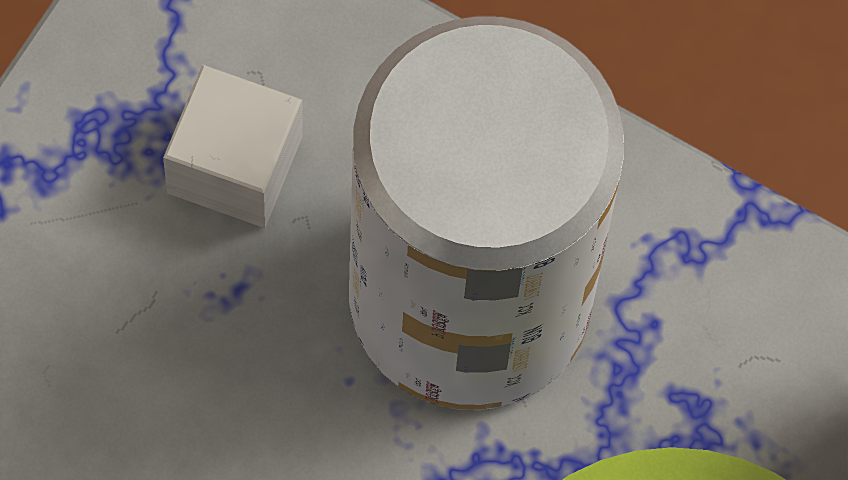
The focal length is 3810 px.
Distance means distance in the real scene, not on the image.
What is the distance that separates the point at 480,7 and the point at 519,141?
0.965 meters

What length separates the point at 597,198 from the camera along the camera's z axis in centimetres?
91.8

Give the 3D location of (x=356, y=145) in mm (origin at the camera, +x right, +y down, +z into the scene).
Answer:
(-16, -23, 923)

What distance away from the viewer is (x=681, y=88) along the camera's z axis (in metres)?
1.870

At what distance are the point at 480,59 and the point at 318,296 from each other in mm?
130

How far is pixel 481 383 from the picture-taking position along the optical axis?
999 millimetres

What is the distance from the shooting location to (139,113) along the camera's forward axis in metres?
1.052

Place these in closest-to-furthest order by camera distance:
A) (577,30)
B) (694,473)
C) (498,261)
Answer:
(498,261), (694,473), (577,30)

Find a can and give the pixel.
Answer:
(480,210)

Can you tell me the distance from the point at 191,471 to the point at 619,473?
115 millimetres

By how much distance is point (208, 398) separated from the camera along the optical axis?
1.024 m

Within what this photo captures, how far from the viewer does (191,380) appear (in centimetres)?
102.6

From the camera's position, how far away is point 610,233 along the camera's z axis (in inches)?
41.09

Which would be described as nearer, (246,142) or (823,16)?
(246,142)

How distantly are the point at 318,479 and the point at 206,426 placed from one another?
0.034 m

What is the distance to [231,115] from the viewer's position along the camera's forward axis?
102.1 centimetres

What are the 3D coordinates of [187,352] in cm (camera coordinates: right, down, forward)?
(-6.4, 3.0, 102.9)

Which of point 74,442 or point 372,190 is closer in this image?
point 372,190
